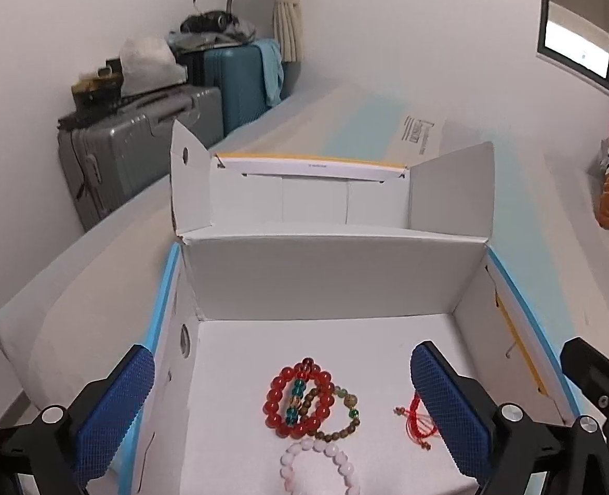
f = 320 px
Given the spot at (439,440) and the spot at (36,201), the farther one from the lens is the spot at (36,201).
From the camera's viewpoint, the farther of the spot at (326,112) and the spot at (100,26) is the spot at (326,112).
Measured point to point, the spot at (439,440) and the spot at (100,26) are 112.0 cm apart.
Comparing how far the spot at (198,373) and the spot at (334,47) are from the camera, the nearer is the spot at (198,373).
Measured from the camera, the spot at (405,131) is 97.0 cm away.
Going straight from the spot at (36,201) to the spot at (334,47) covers 119.1 cm.
